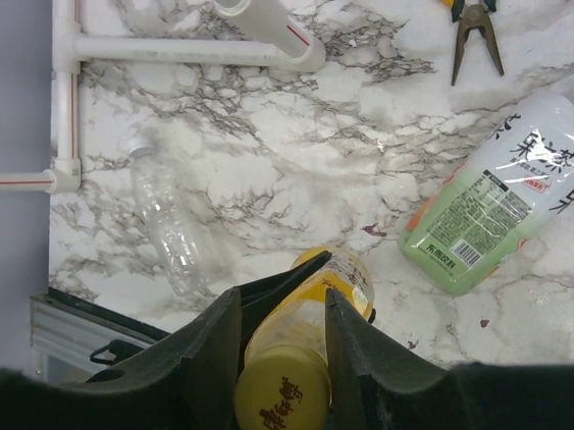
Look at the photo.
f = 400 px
**If the camera image is displayed rotated a half-turn, which side, left or right, would the yellow bottle near <281, 401> be on relative to the yellow-handled pliers near <474, 17>?**
Right

**If the arm slides the yellow bottle near <281, 401> to the left in the image, does that move it toward or away from the yellow-handled pliers near <474, 17>?**
Away from

**Cutting a taut straight cable from the camera to each object, which object, the yellow-handled pliers near <474, 17> or the yellow bottle near <281, 401>, gets the longer cable?**
The yellow-handled pliers

**Suppose a laser rangefinder on the camera measures both. Which reflection returns later, the yellow bottle near <281, 401> or the yellow-handled pliers near <474, 17>?**
The yellow-handled pliers

